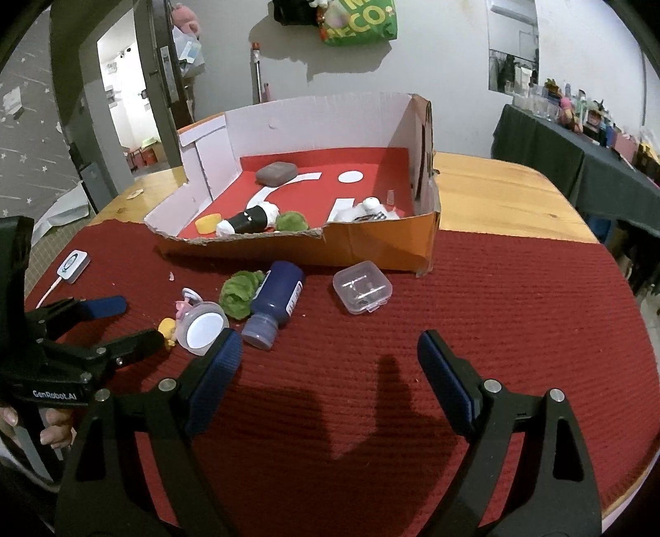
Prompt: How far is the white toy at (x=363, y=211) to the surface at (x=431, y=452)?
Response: 7 inches

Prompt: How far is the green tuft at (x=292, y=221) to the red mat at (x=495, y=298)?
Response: 7 inches

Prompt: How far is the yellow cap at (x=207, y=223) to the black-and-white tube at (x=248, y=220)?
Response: 2 inches

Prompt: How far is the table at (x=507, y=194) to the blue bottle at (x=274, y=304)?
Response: 12 inches

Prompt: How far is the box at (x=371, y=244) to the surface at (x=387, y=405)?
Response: 4 inches

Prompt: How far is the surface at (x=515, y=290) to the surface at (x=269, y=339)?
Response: 7 inches

